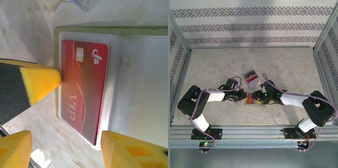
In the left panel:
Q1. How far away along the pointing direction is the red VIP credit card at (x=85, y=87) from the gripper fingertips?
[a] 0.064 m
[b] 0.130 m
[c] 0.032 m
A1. c

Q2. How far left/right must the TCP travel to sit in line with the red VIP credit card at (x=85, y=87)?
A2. right by 0.015 m

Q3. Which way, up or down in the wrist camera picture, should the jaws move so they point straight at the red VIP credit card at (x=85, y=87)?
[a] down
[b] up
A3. b

